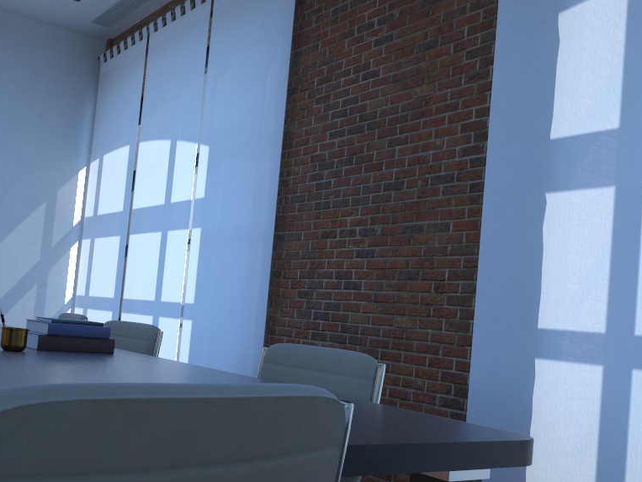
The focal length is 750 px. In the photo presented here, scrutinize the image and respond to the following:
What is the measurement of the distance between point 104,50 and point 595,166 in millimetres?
6614

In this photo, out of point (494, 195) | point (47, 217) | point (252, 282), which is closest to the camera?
point (494, 195)

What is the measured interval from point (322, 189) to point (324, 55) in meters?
0.94

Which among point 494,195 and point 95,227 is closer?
point 494,195

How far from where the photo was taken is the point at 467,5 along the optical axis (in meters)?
4.16

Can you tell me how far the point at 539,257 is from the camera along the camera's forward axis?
347 centimetres

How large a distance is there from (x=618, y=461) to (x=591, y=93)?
1.57 m

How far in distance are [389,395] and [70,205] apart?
5.25 m

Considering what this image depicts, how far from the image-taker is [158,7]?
7.50 m

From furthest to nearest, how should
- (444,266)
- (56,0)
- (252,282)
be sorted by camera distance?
(56,0) > (252,282) > (444,266)

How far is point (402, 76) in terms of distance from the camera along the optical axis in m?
4.49

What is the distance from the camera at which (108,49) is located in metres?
8.46

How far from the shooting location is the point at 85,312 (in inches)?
307

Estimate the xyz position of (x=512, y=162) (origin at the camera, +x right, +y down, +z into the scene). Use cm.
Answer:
(92, -37, 367)

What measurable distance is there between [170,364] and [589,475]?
1823 mm

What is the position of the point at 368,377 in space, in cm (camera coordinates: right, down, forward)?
(14, 40, 216)

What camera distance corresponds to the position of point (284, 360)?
2444mm

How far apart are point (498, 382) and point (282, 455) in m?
2.88

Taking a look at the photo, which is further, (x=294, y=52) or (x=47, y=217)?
(x=47, y=217)

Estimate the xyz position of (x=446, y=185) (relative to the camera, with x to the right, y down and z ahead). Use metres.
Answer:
(0.67, -0.30, 4.09)

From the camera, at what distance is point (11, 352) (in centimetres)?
240

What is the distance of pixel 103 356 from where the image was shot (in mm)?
2618

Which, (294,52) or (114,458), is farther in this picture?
(294,52)
